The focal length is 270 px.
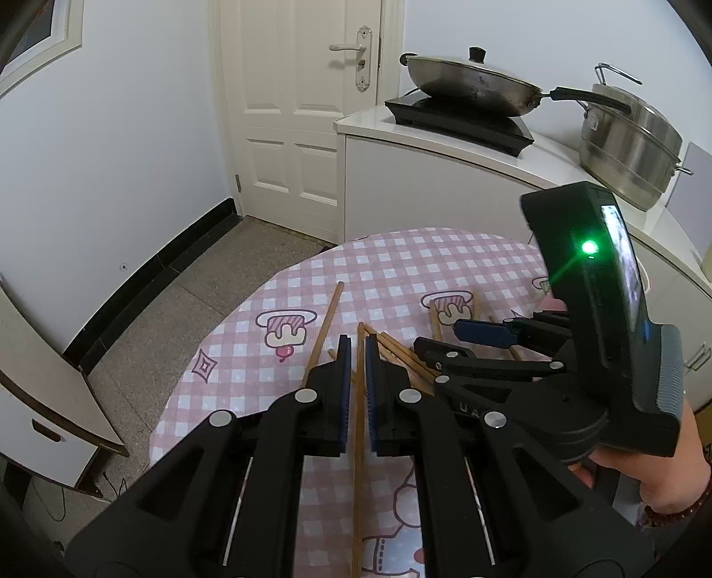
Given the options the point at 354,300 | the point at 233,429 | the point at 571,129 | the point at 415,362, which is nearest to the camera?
the point at 233,429

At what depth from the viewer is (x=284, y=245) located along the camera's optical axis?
1.400m

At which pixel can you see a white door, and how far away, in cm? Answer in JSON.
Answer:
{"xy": [303, 102], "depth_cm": 95.1}

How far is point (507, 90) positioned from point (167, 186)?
4.706ft

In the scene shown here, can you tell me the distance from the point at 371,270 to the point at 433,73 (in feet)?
1.419

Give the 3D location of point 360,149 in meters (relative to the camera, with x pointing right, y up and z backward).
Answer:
(0.004, 0.232, -0.474)

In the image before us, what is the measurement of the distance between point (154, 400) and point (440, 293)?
1095 mm

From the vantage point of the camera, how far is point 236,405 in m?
0.176

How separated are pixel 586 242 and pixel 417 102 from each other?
1.648ft

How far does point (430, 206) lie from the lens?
48.5 cm

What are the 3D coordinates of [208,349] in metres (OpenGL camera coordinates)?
(-0.130, -0.065, -0.207)

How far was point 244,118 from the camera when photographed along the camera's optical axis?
111.4 centimetres

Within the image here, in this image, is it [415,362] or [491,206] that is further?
[491,206]

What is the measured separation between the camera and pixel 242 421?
0.225 ft

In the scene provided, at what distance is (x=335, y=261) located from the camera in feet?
0.953

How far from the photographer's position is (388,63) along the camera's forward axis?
0.714 metres

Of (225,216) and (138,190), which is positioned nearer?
(138,190)

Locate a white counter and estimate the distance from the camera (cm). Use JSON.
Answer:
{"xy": [445, 142], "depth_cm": 40.8}

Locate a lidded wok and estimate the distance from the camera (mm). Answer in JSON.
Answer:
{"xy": [472, 87], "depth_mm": 397}

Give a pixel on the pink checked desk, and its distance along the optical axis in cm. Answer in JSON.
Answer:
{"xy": [401, 258], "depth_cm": 29.5}

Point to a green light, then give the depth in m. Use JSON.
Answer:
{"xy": [590, 248], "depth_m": 0.076}

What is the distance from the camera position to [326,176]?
116.0cm

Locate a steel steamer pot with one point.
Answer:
(632, 147)
